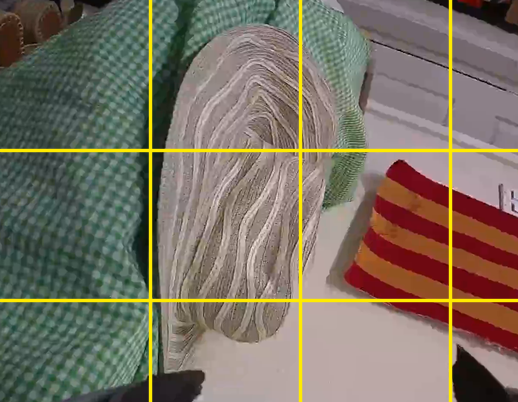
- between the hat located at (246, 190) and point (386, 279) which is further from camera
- Point (386, 279) is deeper.
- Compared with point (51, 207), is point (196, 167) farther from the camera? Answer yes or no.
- yes
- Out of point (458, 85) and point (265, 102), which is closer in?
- It looks like point (265, 102) is nearer.
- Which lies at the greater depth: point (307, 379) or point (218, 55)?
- Point (307, 379) sits farther back.
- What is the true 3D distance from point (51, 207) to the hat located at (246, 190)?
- Around 16.3 centimetres, point to point.
